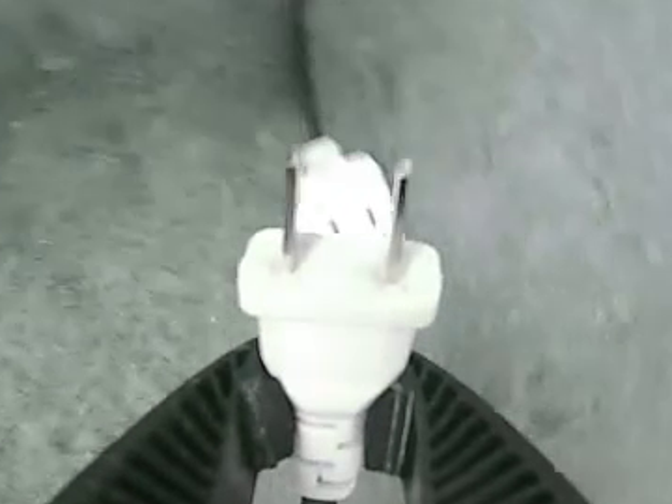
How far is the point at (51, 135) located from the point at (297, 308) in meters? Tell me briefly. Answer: Close to 0.156 meters.
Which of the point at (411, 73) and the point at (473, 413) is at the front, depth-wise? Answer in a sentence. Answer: Pretty sure it's the point at (473, 413).
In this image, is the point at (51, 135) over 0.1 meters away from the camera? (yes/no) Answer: Yes.
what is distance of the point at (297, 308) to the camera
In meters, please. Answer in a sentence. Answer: I'd estimate 0.124 meters.
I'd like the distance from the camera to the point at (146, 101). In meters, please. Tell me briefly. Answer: Around 0.258 meters.
